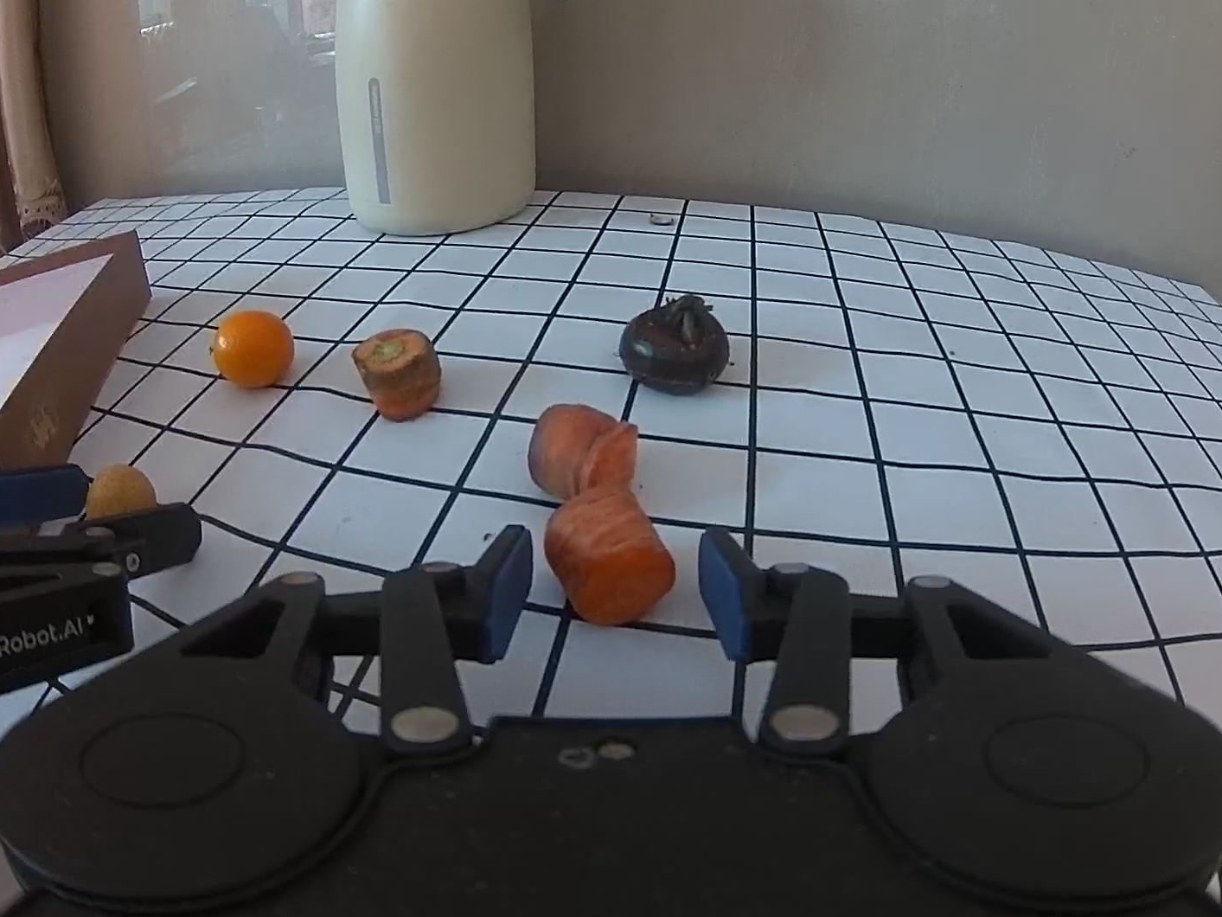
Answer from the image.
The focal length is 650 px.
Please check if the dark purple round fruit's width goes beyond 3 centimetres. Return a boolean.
True
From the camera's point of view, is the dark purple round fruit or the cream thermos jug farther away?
The cream thermos jug
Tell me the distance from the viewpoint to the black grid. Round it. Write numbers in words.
Twenty-three centimetres
